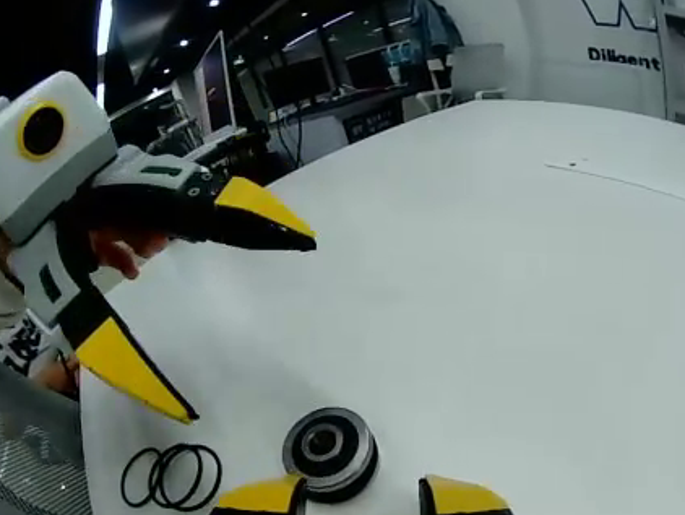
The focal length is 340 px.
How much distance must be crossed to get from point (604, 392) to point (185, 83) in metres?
5.376

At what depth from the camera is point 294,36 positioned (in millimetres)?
3694

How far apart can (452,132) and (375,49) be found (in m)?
2.791

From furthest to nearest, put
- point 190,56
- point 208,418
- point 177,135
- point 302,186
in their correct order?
1. point 190,56
2. point 177,135
3. point 302,186
4. point 208,418

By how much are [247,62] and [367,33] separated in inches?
70.67

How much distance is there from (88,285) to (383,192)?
1.162 ft

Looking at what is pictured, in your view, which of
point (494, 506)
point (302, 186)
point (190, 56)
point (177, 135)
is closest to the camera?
point (494, 506)

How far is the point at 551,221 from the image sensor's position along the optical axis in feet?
0.855

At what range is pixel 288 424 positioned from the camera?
0.168 metres

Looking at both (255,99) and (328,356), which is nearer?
(328,356)

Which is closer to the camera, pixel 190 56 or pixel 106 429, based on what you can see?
pixel 106 429

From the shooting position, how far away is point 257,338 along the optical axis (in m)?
0.244

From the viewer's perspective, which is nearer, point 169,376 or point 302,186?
point 169,376

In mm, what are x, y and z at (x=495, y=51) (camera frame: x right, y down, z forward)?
(924, -1345, 1732)

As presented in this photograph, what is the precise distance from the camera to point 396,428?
14.8 cm

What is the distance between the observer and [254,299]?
29.4cm

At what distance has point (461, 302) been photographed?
210 mm

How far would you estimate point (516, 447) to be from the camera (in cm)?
11.8

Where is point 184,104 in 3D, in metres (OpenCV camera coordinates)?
(-2.133, -2.184, 4.065)

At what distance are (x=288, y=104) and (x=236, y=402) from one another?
2683mm

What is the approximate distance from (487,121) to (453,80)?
1.731 m

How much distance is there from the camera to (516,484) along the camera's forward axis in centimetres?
10.4

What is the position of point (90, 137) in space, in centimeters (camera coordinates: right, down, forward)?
(-12.6, -6.8, 13.3)
